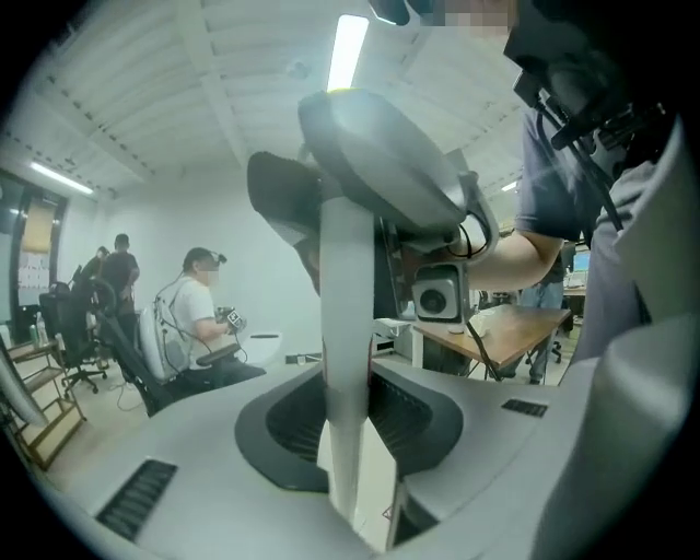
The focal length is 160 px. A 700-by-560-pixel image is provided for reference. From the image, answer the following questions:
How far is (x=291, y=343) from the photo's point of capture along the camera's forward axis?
198.2cm

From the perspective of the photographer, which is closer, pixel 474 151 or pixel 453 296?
pixel 453 296

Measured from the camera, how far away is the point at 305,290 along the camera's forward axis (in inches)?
81.34

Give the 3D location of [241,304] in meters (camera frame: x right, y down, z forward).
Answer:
(-1.319, 0.392, 1.881)

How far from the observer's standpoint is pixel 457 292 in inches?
4.44

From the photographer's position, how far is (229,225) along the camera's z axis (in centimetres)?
189.9

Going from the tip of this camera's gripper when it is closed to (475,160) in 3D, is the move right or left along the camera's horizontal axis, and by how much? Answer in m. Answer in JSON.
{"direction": "right", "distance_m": 2.291}

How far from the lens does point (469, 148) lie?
184.7 cm

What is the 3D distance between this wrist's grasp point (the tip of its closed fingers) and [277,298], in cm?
208.1

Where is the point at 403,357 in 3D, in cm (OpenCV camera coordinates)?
(75.6, 108.6, 194.7)

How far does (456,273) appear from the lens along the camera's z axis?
0.115 metres

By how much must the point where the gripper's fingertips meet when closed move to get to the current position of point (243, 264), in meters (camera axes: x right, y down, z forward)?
(-1.308, -0.179, 1.808)

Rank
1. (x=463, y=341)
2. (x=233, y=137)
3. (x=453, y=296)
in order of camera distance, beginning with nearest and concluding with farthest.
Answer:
(x=453, y=296), (x=463, y=341), (x=233, y=137)

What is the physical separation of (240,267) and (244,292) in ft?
1.076

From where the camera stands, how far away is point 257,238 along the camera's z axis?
197.7 centimetres

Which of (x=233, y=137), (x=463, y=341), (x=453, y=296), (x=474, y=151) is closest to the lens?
(x=453, y=296)

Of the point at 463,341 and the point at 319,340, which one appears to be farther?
the point at 319,340

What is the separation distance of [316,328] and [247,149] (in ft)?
9.005

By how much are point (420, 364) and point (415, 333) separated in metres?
0.288

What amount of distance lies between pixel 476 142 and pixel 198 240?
4.295 meters

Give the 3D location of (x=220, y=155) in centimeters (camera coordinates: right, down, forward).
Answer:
(-186.3, -177.2, 179.1)

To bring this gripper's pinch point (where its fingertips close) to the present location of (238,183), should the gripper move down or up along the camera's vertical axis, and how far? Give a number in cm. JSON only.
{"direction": "up", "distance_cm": 135.9}

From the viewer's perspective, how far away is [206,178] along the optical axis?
6.026 ft

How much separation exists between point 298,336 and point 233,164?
2.696m

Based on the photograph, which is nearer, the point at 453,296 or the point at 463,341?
the point at 453,296

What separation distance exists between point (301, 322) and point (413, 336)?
4.575 ft

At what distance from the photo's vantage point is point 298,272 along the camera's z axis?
2061 mm
